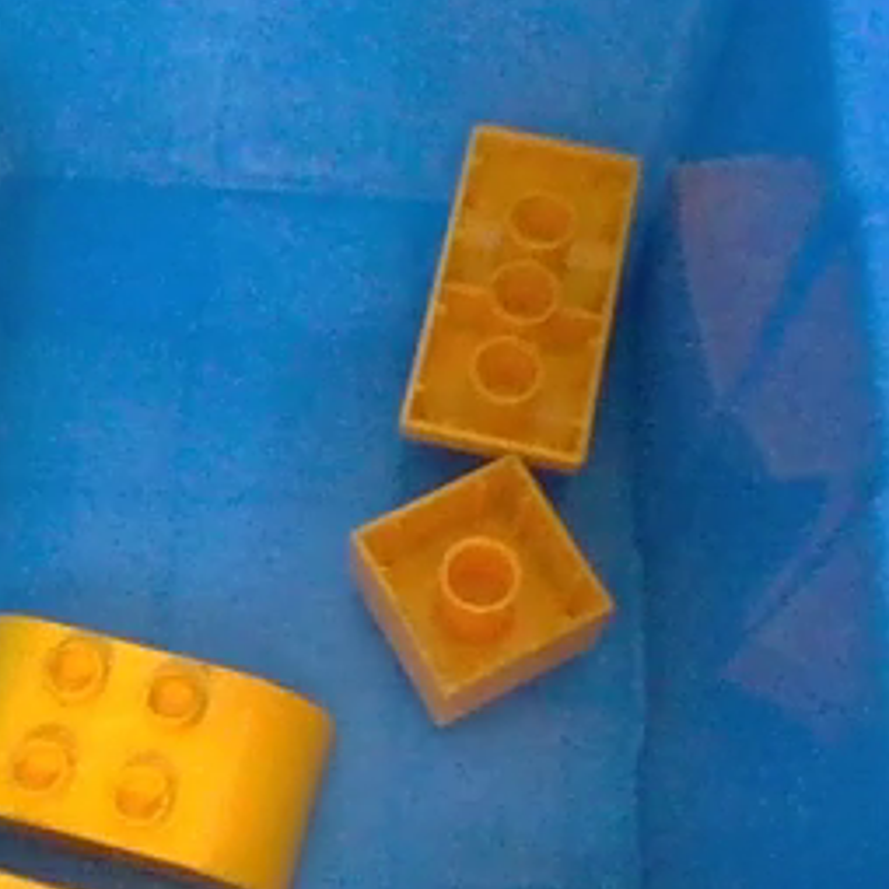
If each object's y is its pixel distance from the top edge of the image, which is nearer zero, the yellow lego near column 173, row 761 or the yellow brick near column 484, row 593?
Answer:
The yellow brick.
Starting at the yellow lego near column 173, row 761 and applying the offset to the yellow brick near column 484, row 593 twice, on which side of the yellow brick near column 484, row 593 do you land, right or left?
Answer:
Right.
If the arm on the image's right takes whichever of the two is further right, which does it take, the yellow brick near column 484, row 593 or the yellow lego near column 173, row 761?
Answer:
The yellow brick.
